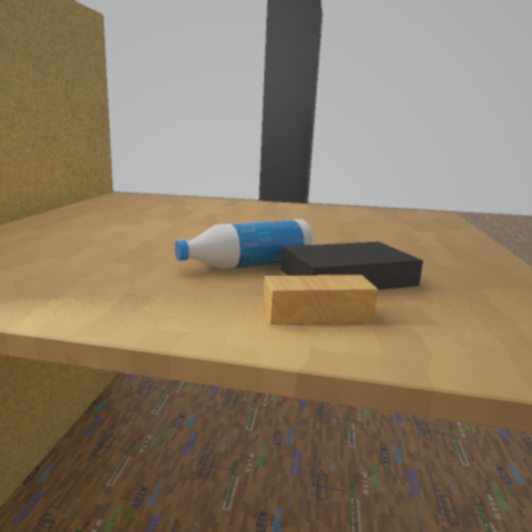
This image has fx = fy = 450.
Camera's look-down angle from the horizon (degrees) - 17 degrees
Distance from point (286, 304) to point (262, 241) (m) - 0.19m
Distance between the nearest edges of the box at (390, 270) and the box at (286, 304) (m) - 0.04m
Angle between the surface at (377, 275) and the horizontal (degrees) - 90 degrees
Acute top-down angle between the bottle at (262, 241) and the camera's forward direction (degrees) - 62 degrees
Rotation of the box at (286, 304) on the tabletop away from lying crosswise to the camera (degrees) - 10 degrees
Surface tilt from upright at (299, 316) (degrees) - 0 degrees
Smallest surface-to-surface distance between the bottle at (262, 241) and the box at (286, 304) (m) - 0.13m
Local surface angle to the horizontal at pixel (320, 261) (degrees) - 0 degrees
